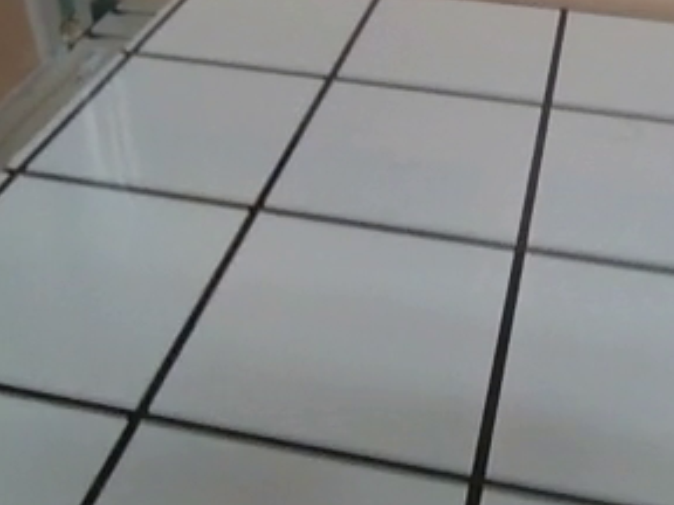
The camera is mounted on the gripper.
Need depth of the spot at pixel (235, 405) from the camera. 28cm
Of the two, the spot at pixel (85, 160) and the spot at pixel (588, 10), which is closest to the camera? the spot at pixel (85, 160)
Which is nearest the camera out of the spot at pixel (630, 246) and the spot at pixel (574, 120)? the spot at pixel (630, 246)
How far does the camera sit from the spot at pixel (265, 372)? 29cm
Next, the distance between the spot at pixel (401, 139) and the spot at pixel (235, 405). 15cm
